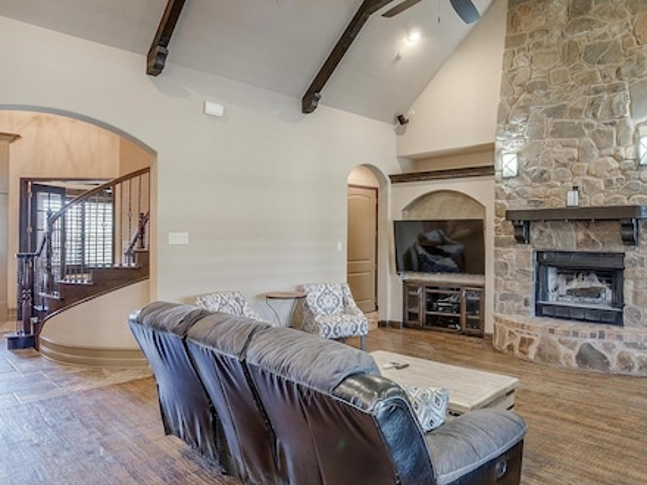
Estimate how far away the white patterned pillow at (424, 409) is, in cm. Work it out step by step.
Edge pixels: (405, 391), (449, 392)
Physical size ~ 18.9 cm
Size in the image = sqrt((449 - 405)**2 + (392 - 391)**2) = 44 px
Focal length ~ 460 px
Depth = focal length * physical size / size in the image = 460 * 18.9 / 44 = 197.6 cm
